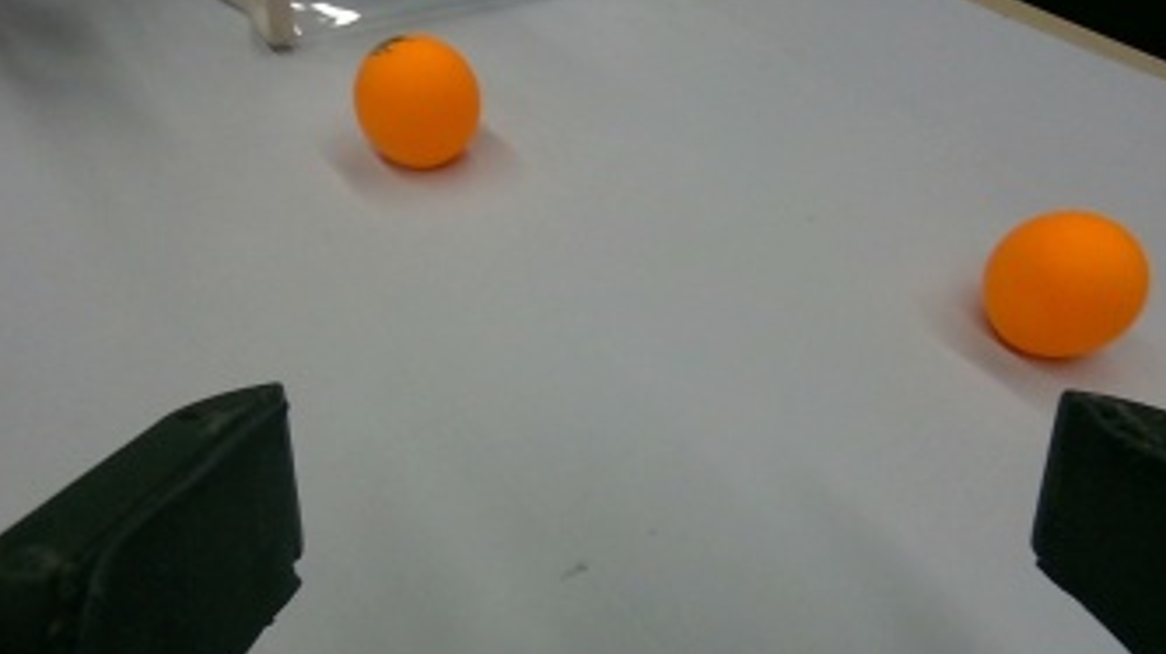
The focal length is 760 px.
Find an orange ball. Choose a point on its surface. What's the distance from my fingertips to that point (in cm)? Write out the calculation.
Where the fingertips would meet: at (661, 410), depth ≈ 11.2 cm
Orange ball: at (1069, 267), depth ≈ 19.6 cm
Forward = object depth − fingertip depth = 19.6 − 11.2 = 8.4 cm
Right of the fingertips ≈ 11.3 cm
Down from the fingertips ≈ -3.2 cm
Total distance = √(forward² + right² + down²) = √(8.4² + 11.3² + (-3.2)²) = 14.4 cm
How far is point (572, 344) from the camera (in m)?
0.205
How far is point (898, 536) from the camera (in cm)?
17.3
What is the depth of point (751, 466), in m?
0.183
